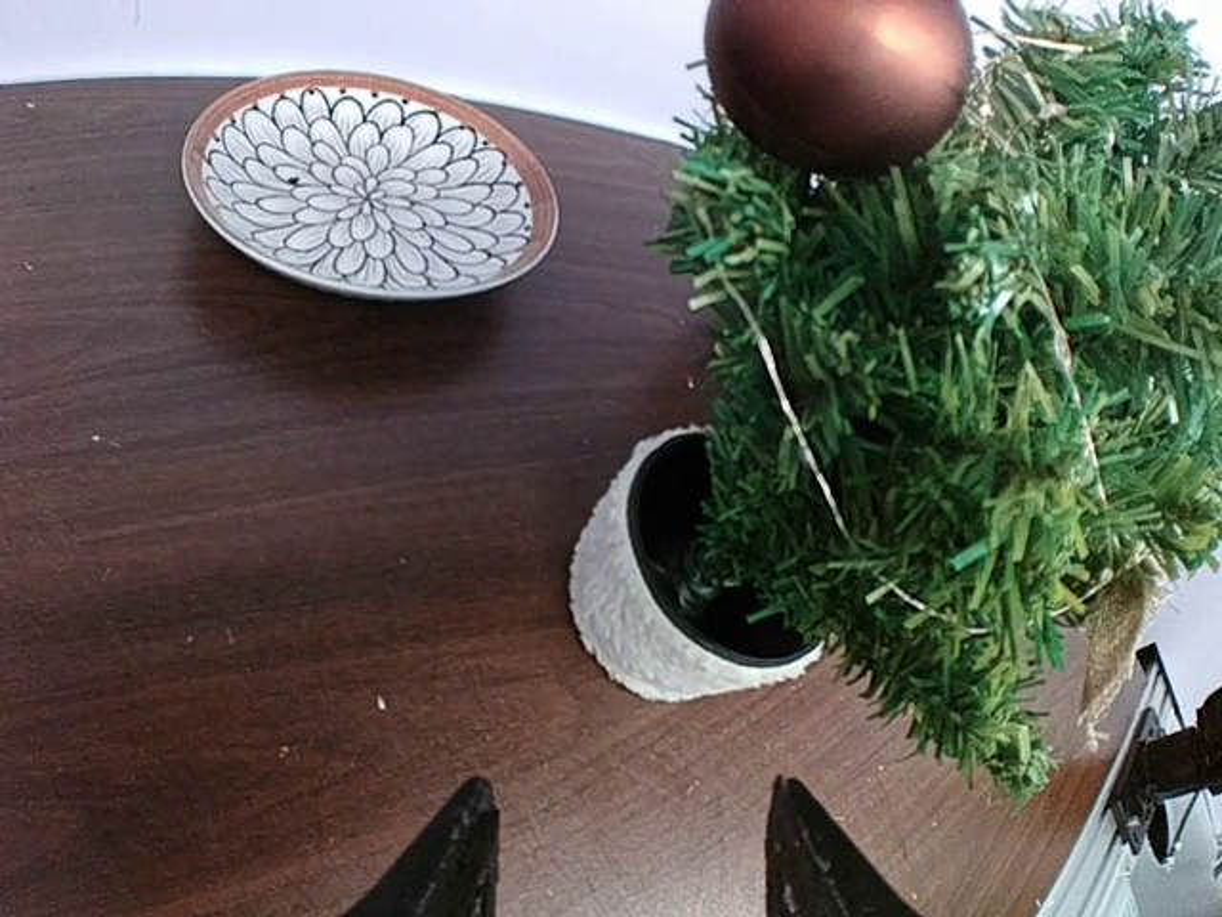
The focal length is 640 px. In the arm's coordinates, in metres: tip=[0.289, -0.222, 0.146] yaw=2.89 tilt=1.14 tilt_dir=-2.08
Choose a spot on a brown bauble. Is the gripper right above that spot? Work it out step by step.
Brown bauble: pixel (842, 86)
Going straight down, the gripper lands at: (444, 844)
Error right in the picture ≈ -0.008 m, ignoring height (the point only appears right of the landing spot because of the viewpoint)
Error up in the picture ≈ 0.085 m
Picture right, in the arm's axes = (cos(yaw), sin(yaw)) = (cos(2.89), sin(2.89)) = (-0.969, 0.249)
Picture up, in the arm's axes = (-sin(yaw), cos(yaw)) = (-0.249, -0.969)
Move = error right × picture right + error up × picture up = -0.008 × (-0.969, 0.249) + 0.085 × (-0.249, -0.969) = (-0.013, -0.084) m
New position = tip + move = (0.289, -0.222) + (-0.013, -0.084) = (0.276, -0.306) m
Distance to move = √((-0.013)² + (-0.084)²) = 0.085 m
Lined up (within 0.02 m)? 0.085 ≥ 0.02, so no
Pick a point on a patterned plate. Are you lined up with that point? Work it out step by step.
Patterned plate: pixel (367, 186)
Going straight down, the gripper lands at: (444, 844)
Error right in the picture ≈ -0.109 m
Error up in the picture ≈ 0.304 m
Picture right, in the arm's axes = (cos(yaw), sin(yaw)) = (cos(2.89), sin(2.89)) = (-0.969, 0.249)
Picture up, in the arm's axes = (-sin(yaw), cos(yaw)) = (-0.249, -0.969)
Move = error right × picture right + error up × picture up = -0.109 × (-0.969, 0.249) + 0.304 × (-0.249, -0.969) = (0.030, -0.322) m
New position = tip + move = (0.289, -0.222) + (0.030, -0.322) = (0.319, -0.544) m
Distance to move = √(0.030² + (-0.322)²) = 0.323 m
Lined up (within 0.02 m)? 0.323 ≥ 0.02, so no
